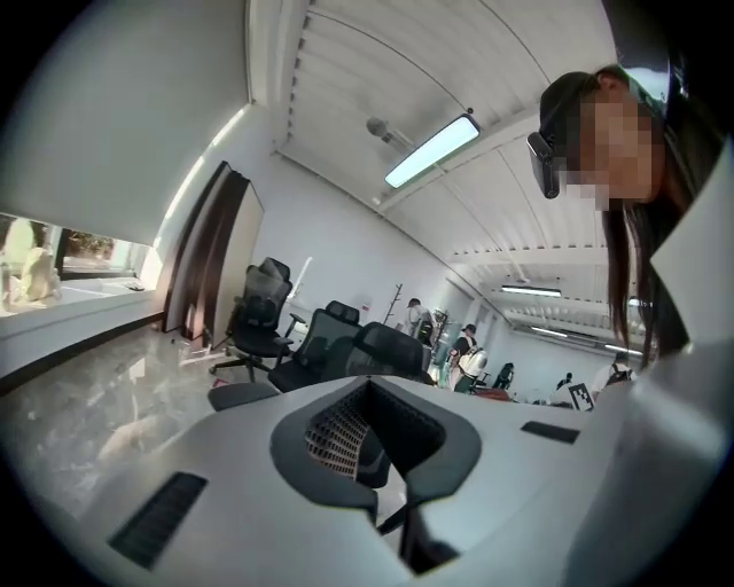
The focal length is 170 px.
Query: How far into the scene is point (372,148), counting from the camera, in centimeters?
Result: 188.8 centimeters.
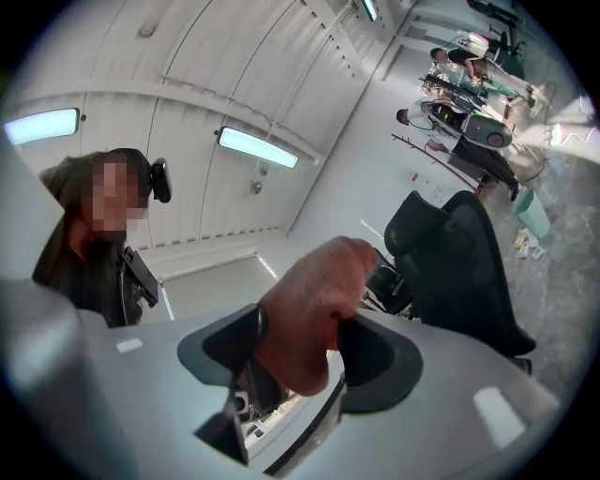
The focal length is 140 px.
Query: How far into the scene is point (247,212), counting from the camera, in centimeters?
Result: 258.4 centimeters.
